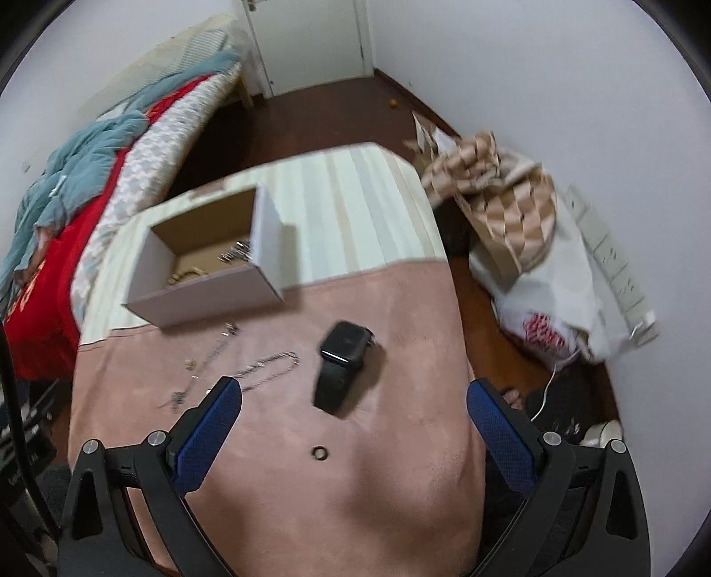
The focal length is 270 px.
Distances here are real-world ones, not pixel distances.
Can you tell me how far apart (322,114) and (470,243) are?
134.1cm

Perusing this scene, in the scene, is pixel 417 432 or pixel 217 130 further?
pixel 217 130

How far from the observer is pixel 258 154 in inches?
49.74

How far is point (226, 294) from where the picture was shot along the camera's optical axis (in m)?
0.249

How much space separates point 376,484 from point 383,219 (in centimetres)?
28.0

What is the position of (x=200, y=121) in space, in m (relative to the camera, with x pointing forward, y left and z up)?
(0.812, 0.624, 0.737)

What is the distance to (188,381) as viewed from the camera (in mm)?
251

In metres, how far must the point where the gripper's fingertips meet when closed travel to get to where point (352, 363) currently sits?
0.068

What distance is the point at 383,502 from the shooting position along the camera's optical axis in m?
0.182

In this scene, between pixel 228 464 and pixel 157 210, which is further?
pixel 157 210

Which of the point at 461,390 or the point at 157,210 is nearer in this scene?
the point at 461,390

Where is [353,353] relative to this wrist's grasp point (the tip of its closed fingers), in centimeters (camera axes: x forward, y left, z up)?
(7.0, 0.1, -0.1)

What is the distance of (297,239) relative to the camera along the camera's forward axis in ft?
1.051

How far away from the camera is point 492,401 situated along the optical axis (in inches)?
3.29

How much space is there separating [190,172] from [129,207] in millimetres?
1101

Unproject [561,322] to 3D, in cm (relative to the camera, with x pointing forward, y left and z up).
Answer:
(46.5, -44.7, -4.6)

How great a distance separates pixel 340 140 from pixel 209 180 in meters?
0.722

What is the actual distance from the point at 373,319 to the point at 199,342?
0.195 meters

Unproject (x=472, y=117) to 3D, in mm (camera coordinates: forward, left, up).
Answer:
(855, -485, 751)

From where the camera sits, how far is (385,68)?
1.507m

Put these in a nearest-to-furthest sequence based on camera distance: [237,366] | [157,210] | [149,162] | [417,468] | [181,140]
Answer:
[417,468]
[237,366]
[157,210]
[149,162]
[181,140]

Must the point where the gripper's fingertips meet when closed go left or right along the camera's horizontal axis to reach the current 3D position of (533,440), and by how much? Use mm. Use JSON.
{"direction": "right", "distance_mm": 53}

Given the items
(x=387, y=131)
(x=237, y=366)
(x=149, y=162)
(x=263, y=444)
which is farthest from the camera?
(x=387, y=131)

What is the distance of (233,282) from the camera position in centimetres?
23.4

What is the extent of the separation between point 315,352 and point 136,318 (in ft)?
0.913

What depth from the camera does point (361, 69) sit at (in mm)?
1670

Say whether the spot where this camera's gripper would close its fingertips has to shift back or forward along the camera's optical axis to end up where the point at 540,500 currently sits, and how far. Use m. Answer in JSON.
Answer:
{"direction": "back", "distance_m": 0.090}
